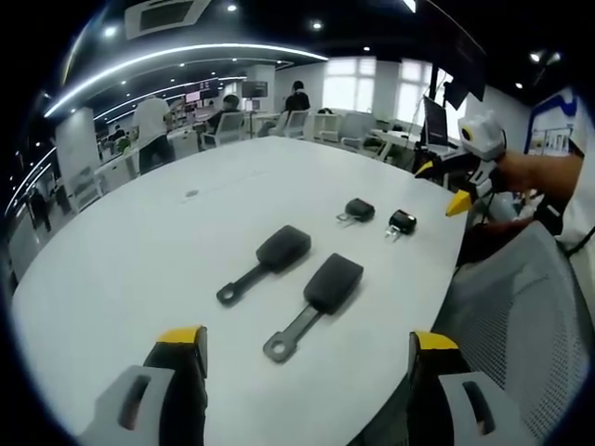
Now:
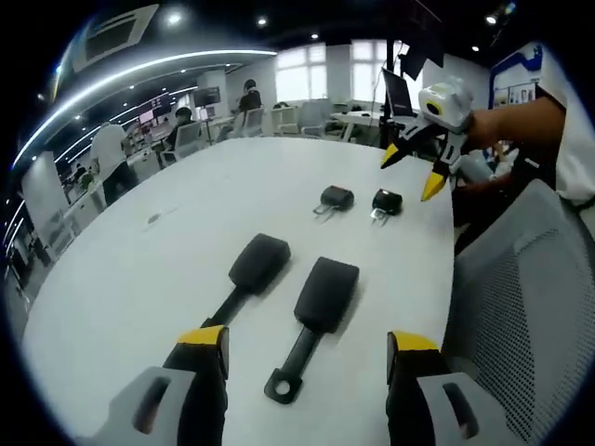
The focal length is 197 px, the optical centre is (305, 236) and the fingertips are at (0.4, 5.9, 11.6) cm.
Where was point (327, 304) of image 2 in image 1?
[331, 292]
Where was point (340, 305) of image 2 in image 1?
[342, 294]
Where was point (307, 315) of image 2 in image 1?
[313, 294]
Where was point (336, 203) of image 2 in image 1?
[358, 213]
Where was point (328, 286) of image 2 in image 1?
[335, 277]
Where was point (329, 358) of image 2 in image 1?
[324, 333]
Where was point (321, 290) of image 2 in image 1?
[329, 279]
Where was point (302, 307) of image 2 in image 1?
[311, 287]
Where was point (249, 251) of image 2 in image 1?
[277, 237]
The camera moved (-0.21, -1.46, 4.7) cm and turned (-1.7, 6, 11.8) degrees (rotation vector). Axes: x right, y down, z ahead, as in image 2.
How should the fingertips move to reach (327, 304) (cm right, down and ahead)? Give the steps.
Same point in image 1: (331, 292)
Lens distortion: too large to triangulate
Depth ≈ 17.1 cm
Right of the camera ≈ 2.0 cm
Down from the camera ≈ 6.2 cm
From the fingertips = (right, down, depth) − fingertips = (2.0, 6.2, 17.1) − (0.4, 5.9, 11.6) = (1.6, 0.3, 5.5) cm
Between the fingers? no
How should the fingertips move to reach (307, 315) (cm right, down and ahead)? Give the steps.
Same point in image 1: (313, 294)
Lens distortion: too large to triangulate
Depth ≈ 17.0 cm
Right of the camera ≈ 0.1 cm
Down from the camera ≈ 7.2 cm
From the fingertips = (right, down, depth) − fingertips = (0.1, 7.2, 17.0) − (0.4, 5.9, 11.6) = (-0.3, 1.3, 5.4) cm
Between the fingers? no
